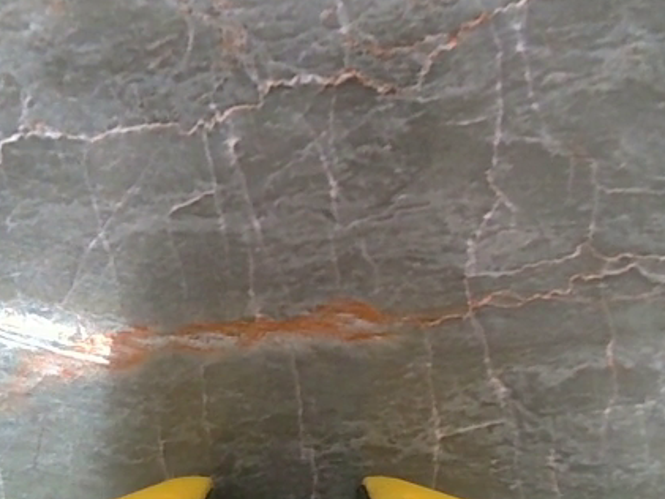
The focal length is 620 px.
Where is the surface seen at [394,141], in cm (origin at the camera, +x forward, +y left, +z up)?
(7.9, -0.8, 1.4)

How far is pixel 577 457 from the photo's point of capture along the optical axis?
0.090 meters

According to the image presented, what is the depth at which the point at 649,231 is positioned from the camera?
0.270 feet

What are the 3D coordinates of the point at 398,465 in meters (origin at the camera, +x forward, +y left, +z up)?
(0.090, -0.010, -0.032)

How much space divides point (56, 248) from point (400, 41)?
0.171ft

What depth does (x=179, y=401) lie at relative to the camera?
0.087 meters

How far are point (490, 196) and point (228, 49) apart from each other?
38 mm

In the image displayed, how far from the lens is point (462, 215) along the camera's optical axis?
8.1 cm

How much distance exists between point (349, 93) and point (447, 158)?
0.015 metres

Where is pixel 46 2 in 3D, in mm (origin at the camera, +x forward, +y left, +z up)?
(74, 35, 30)

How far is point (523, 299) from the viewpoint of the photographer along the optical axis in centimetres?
8.4

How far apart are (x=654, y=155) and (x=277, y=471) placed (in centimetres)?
6.6

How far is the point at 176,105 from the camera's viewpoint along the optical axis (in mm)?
77

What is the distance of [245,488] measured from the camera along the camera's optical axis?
0.090 metres

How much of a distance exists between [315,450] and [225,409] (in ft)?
0.048

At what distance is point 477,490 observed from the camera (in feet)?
0.299

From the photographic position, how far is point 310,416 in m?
0.088

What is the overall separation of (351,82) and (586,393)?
0.053m
